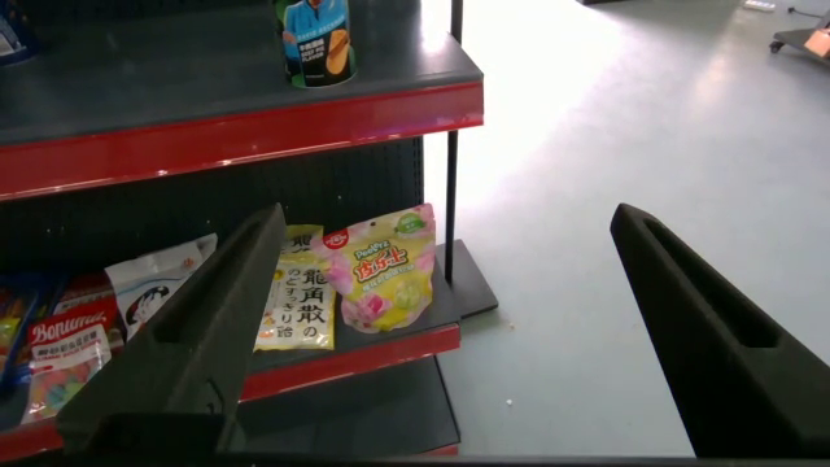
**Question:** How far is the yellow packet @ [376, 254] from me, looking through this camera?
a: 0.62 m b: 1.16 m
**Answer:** a: 0.62 m

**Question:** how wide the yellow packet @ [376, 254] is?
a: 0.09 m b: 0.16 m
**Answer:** b: 0.16 m

